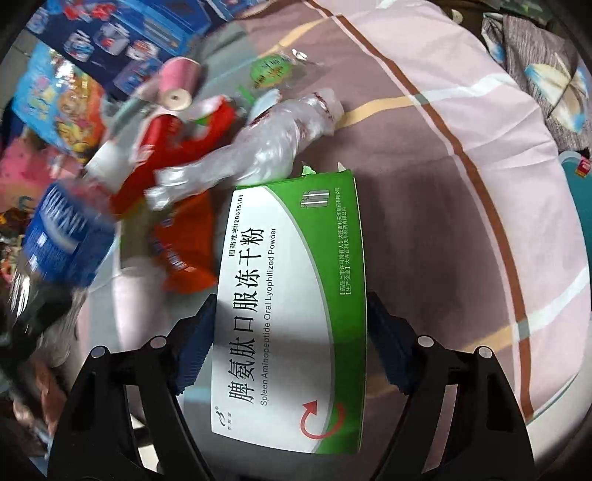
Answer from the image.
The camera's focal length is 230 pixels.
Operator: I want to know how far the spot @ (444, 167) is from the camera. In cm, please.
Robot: 13.1 centimeters.
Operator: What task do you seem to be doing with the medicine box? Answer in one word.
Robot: Grasping
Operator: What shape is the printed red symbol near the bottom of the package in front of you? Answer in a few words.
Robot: A curved arrow
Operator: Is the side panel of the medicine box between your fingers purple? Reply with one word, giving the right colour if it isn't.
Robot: Green
